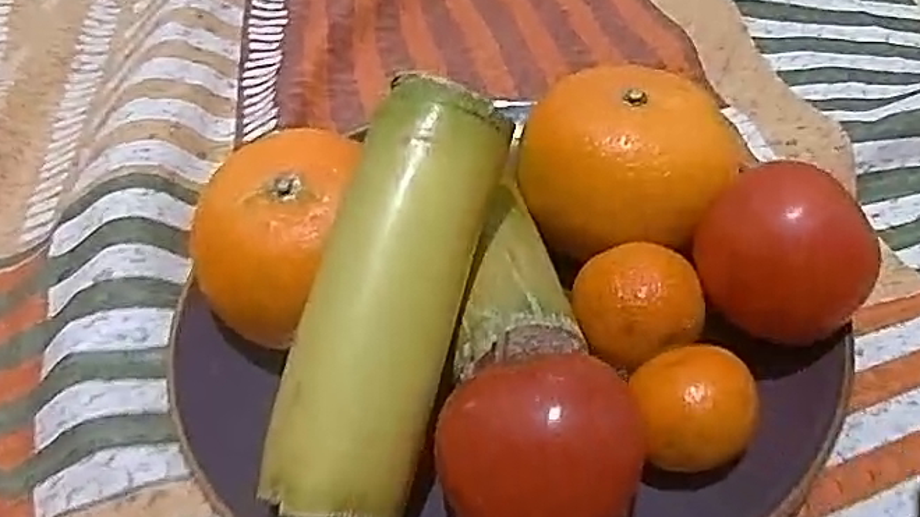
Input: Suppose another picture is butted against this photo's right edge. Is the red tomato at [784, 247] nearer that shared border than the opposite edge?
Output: yes
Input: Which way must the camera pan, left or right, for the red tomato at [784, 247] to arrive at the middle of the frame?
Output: right
